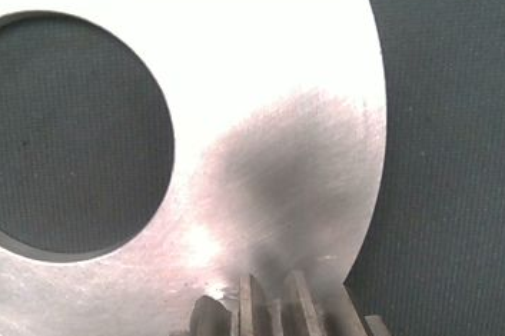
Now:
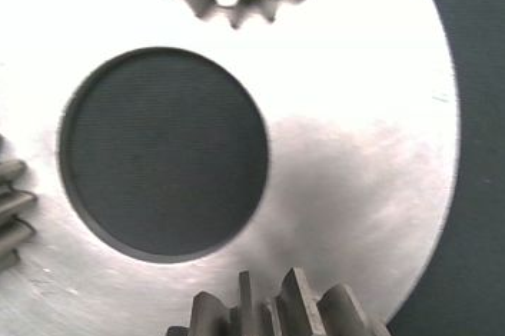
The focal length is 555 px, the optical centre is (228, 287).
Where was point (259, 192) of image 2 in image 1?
[167, 176]
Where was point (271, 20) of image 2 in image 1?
out of view
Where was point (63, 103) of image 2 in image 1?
out of view
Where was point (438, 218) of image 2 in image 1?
[369, 197]
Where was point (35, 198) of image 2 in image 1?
out of view
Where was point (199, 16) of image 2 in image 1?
out of view
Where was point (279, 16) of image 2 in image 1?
out of view
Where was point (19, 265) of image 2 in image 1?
out of view
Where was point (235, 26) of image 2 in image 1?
out of view
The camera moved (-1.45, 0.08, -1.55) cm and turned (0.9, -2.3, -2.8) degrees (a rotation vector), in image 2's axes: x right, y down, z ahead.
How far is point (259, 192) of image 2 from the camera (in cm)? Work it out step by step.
In image 1: (167, 176)
Lens distortion: small
With the camera's turn undone = (167, 176) rotated by (-0.9, 2.3, 2.8) degrees = (195, 183)
Shift in x = 195 - 259 = -64 px
Pixels from centre = 195 - 228 = -33 px
Depth = (focal length × move right - pixels from centre × move ahead) / shift = (555 × (-1.45) - (-33) × (-1.55)) / (-64) = (-804.75 - 51.15) / (-64) = -855.9 / (-64) = 13.4 cm
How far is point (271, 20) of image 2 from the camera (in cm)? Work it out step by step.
In image 1: out of view, so can't triangulate
Depth by eye ≈ 11.6 cm
